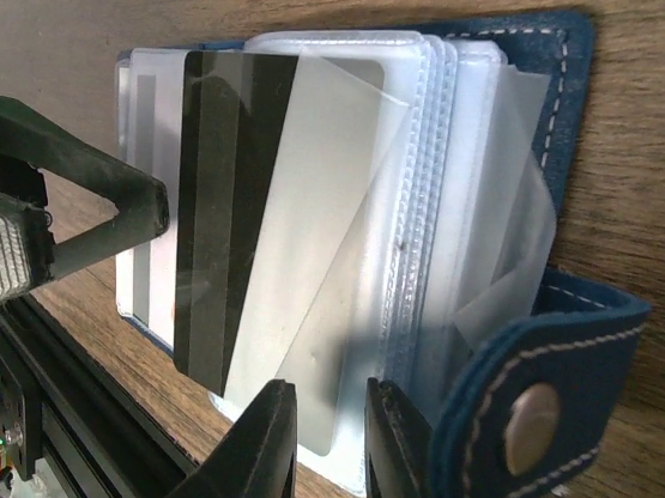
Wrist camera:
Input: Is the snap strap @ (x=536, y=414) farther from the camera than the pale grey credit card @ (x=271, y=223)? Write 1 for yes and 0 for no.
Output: 0
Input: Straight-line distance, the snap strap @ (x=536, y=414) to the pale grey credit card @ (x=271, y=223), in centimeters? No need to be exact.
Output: 7 cm
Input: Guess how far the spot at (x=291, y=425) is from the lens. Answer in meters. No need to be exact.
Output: 0.09 m
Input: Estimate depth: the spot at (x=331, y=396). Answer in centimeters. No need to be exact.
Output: 10 cm
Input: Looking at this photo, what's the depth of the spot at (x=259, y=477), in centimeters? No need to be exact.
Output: 6 cm
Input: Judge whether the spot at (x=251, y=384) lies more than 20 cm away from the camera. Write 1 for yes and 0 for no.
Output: 0
